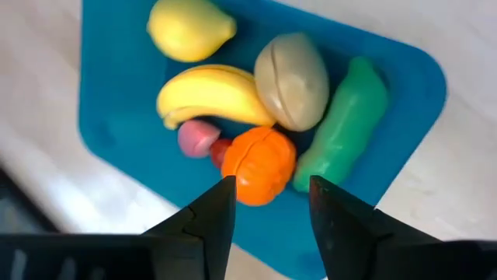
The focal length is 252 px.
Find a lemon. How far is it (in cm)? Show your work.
Position in the image: (190, 28)
Endpoints: (147, 31), (235, 31)
Apparent size = 235 - 147 = 88 px
Physical size ≈ 5.7 cm
Depth = focal length · physical size / apparent size = 252 · 5.7 / 88 = 16.3 cm
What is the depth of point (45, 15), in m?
0.266
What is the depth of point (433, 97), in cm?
14.1
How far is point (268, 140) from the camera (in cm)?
15.2
